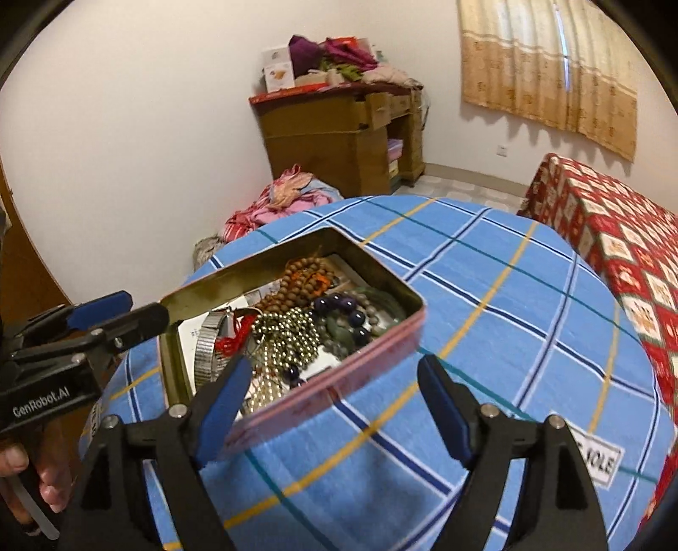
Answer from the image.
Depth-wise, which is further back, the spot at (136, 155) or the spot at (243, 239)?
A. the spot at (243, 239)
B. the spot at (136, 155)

B

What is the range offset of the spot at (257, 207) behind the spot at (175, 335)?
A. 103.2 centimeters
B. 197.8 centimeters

A

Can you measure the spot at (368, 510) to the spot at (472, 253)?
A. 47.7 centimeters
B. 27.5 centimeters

B

